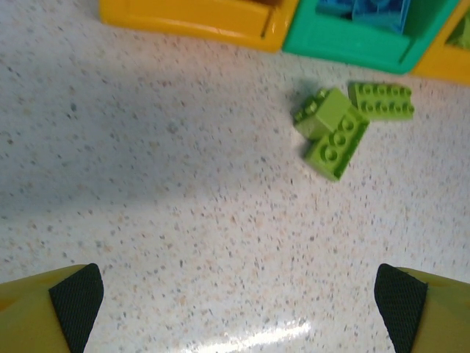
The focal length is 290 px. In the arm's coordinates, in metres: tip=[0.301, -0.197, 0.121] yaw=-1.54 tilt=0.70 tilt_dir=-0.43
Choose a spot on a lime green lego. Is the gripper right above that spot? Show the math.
Lime green lego: pixel (379, 101)
Where the gripper would land: (183, 248)
Error right in the picture ≈ 0.168 m
Error up in the picture ≈ 0.124 m
Picture right, in the arm's axes = (cos(yaw), sin(yaw)) = (cos(-1.54), sin(-1.54)) = (0.031, -1.000)
Picture up, in the arm's axes = (-sin(yaw), cos(yaw)) = (1.000, 0.031)
Move = error right × picture right + error up × picture up = 0.168 × (0.031, -1.000) + 0.124 × (1.000, 0.031) = (0.129, -0.164) m
Target = tip + move = (0.301, -0.197) + (0.129, -0.164) = (0.430, -0.361) m
Length of the move = √(0.129² + (-0.164)²) = 0.209 m
Lined up (within 0.02 m)? 0.209 ≥ 0.02, so no
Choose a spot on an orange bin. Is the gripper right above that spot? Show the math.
Orange bin: pixel (255, 23)
Where the gripper would land: (183, 248)
Error right in the picture ≈ 0.037 m
Error up in the picture ≈ 0.149 m
Picture right, in the arm's axes = (cos(yaw), sin(yaw)) = (cos(-1.54), sin(-1.54)) = (0.031, -1.000)
Picture up, in the arm's axes = (-sin(yaw), cos(yaw)) = (1.000, 0.031)
Move = error right × picture right + error up × picture up = 0.037 × (0.031, -1.000) + 0.149 × (1.000, 0.031) = (0.150, -0.032) m
Target = tip + move = (0.301, -0.197) + (0.150, -0.032) = (0.451, -0.229) m
Length of the move = √(0.150² + (-0.032)²) = 0.153 m
Lined up (within 0.02 m)? 0.153 ≥ 0.02, so no
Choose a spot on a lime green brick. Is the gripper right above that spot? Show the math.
Lime green brick: pixel (322, 112)
Where the gripper would land: (183, 248)
Error right in the picture ≈ 0.092 m
Error up in the picture ≈ 0.097 m
Picture right, in the arm's axes = (cos(yaw), sin(yaw)) = (cos(-1.54), sin(-1.54)) = (0.031, -1.000)
Picture up, in the arm's axes = (-sin(yaw), cos(yaw)) = (1.000, 0.031)
Move = error right × picture right + error up × picture up = 0.092 × (0.031, -1.000) + 0.097 × (1.000, 0.031) = (0.100, -0.089) m
Target = tip + move = (0.301, -0.197) + (0.100, -0.089) = (0.401, -0.286) m
Length of the move = √(0.100² + (-0.089)²) = 0.134 m
Lined up (within 0.02 m)? 0.134 ≥ 0.02, so no
